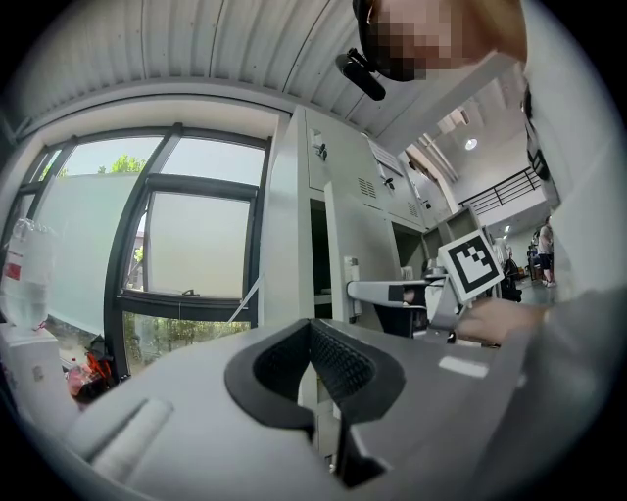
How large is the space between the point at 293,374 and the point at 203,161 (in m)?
1.485

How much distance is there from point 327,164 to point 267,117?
1192mm

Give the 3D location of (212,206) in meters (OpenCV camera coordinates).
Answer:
(-0.715, -0.299, 0.930)

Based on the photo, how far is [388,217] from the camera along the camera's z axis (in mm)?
443

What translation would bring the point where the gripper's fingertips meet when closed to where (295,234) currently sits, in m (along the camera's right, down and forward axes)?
(-0.040, -0.081, 0.179)

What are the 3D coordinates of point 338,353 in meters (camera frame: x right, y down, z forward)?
(0.015, 0.061, 0.074)

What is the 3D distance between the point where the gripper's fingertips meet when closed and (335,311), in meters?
0.105

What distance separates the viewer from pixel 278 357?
2.79 inches

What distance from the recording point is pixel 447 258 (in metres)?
0.129

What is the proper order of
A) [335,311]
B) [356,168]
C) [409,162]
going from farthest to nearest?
[409,162] → [356,168] → [335,311]

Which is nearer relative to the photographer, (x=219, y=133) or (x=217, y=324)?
(x=217, y=324)

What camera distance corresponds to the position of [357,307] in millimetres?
210

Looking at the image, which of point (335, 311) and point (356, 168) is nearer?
point (335, 311)

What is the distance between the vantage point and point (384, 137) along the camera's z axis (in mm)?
1439

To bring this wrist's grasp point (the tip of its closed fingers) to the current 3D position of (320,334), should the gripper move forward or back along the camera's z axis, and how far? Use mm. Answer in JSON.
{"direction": "back", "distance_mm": 20}

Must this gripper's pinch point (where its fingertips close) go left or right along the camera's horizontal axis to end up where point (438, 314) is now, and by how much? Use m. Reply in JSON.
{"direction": "right", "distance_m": 0.126}

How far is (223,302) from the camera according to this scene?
2.566 ft

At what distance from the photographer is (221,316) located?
748 mm

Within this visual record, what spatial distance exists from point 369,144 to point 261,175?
2.765 feet

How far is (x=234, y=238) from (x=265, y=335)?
101.6 cm

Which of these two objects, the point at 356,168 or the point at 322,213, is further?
the point at 356,168

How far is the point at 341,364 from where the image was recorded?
7.1 centimetres

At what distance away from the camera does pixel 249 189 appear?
39.44 inches

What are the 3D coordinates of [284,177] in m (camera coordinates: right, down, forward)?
(-0.085, -0.226, 0.441)

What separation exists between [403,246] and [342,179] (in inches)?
18.21

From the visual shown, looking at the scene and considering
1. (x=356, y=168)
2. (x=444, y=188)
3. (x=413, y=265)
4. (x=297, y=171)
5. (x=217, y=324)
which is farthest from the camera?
(x=444, y=188)

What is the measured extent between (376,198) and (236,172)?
1.134 metres
